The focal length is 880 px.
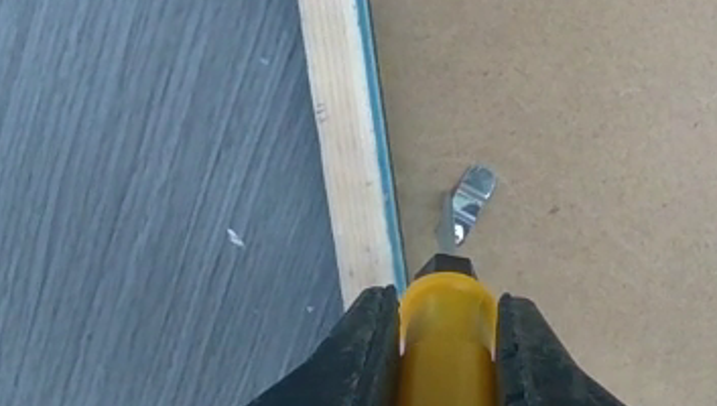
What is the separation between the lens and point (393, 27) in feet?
0.725

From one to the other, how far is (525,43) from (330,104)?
52mm

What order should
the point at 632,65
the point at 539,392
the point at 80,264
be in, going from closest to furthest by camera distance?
the point at 539,392 → the point at 632,65 → the point at 80,264

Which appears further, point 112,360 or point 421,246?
point 112,360

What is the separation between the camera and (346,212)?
0.233 meters

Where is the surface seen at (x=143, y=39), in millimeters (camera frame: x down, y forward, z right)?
(-44, 245, -57)

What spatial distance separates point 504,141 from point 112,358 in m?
0.130

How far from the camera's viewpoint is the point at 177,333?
25.6 cm

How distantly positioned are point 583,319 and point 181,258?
0.367 feet

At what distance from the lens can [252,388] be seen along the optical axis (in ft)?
0.831

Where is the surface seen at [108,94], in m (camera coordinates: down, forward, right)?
(-0.030, 0.249, -0.067)

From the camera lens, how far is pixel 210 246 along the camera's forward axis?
0.249 m

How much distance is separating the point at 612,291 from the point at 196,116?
0.120 metres

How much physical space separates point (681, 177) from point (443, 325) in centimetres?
10.9

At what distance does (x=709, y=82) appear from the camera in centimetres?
20.4

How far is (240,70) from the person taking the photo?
23.9 centimetres

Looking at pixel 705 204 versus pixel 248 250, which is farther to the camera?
pixel 248 250

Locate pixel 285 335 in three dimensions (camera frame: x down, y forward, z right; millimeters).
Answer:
(37, 248, -20)

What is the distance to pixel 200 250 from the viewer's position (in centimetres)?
25.0

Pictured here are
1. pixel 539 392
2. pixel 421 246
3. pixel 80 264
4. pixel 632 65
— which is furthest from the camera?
pixel 80 264

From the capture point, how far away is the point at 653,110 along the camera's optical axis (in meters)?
0.208

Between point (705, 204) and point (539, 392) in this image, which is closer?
point (539, 392)

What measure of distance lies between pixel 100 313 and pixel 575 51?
0.499ft
